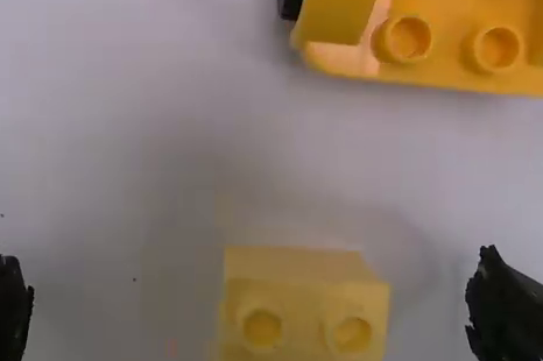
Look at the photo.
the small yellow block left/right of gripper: right
